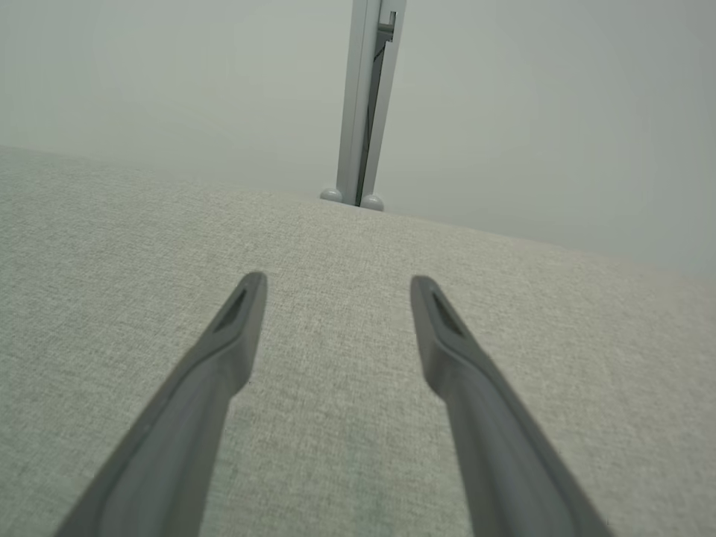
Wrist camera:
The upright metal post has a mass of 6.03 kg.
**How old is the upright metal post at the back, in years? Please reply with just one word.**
Unknown

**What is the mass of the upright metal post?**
6.03 kg

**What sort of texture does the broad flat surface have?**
Fine, speckled and fabric-like

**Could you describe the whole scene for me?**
Two grey gripper fingers reach in from the bottom of the view over a wide, speckled, pale surface with nothing lying on it. Behind its far edge, an upright grey metal post with rounded pieces at its base stands in front of a plain pale wall.

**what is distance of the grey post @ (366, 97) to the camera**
52.6 centimetres

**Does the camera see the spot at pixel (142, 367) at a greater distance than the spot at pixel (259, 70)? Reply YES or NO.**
NO

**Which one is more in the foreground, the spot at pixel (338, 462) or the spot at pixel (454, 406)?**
the spot at pixel (454, 406)

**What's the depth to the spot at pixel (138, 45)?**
53.3 centimetres

